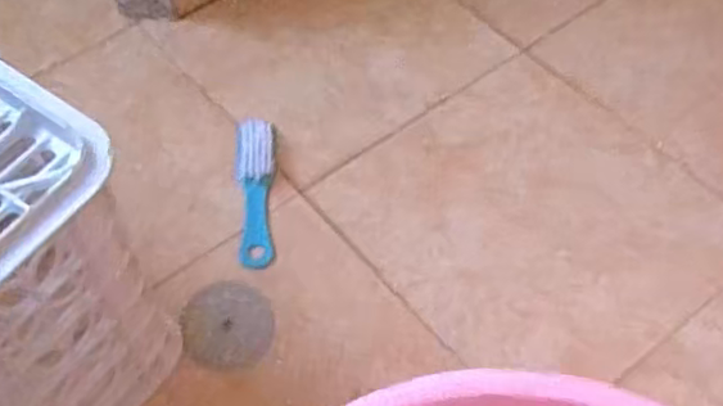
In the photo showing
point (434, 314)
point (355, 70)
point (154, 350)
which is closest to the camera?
point (154, 350)

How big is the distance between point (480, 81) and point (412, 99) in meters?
0.076

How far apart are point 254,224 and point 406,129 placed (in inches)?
7.28

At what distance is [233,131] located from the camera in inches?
31.11

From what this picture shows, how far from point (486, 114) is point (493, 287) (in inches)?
7.70

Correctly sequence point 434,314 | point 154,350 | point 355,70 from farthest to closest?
1. point 355,70
2. point 434,314
3. point 154,350

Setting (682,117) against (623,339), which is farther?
(682,117)

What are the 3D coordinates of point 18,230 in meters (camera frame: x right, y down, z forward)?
(-0.185, 0.015, 0.409)

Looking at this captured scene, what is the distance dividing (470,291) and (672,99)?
325 millimetres

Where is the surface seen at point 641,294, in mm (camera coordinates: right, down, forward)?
(234, 78, 712)

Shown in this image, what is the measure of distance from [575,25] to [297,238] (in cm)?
41.1

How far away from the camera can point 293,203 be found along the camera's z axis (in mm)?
736

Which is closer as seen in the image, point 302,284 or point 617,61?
point 302,284

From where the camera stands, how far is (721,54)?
2.924ft

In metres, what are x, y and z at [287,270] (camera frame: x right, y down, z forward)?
(-0.067, 0.060, 0.699)

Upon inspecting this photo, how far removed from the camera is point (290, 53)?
2.813 feet

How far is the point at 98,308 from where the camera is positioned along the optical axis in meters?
0.510

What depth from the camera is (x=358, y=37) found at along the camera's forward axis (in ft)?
2.864

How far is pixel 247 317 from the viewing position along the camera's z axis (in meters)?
0.671

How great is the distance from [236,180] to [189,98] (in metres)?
0.123

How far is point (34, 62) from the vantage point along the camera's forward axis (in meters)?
0.805

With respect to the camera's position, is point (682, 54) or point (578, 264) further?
point (682, 54)

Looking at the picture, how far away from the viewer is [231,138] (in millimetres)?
788
